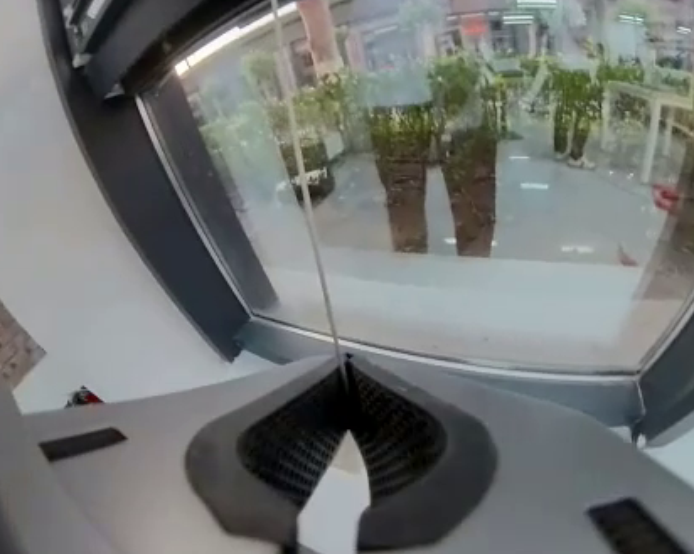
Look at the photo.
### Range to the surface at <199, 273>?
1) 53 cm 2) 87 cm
1)

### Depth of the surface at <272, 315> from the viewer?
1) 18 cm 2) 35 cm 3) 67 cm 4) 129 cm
3)

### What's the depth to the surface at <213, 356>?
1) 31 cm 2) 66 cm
2)

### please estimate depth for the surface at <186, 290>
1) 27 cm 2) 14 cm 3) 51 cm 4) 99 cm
3)

